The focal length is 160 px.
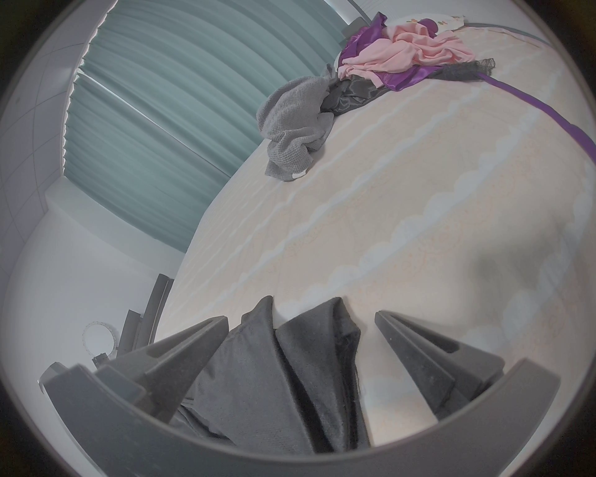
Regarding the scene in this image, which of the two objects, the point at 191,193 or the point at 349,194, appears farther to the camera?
the point at 191,193

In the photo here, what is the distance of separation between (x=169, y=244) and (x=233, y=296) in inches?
105.00

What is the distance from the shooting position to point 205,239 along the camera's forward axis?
57.2 centimetres

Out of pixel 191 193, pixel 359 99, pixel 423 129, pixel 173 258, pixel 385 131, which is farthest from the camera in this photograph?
pixel 173 258

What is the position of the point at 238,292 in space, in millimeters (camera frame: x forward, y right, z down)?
(207, -81, 74)

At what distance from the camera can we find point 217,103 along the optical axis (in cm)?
95.8

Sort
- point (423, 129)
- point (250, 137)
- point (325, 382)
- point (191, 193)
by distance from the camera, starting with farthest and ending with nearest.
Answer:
point (191, 193)
point (250, 137)
point (423, 129)
point (325, 382)

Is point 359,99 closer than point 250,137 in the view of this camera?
Yes

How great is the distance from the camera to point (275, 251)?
0.631ft

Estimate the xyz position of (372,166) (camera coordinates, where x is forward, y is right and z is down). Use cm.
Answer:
(14.6, 7.6, -7.3)

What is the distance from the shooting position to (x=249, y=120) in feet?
3.555

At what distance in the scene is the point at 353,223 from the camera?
0.431 feet

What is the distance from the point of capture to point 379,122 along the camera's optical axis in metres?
0.173

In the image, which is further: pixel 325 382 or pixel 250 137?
pixel 250 137

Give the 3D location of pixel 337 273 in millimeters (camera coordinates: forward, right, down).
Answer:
(120, 30, 27)

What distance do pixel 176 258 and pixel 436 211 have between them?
2.820 metres

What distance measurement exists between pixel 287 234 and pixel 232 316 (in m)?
0.131

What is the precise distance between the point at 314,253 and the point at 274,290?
5.8 cm

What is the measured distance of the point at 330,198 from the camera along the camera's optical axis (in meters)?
0.169

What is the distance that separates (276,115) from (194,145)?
1475 mm

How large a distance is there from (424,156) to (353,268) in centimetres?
11.5

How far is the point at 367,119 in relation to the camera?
0.652ft

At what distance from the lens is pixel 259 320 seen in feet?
0.451
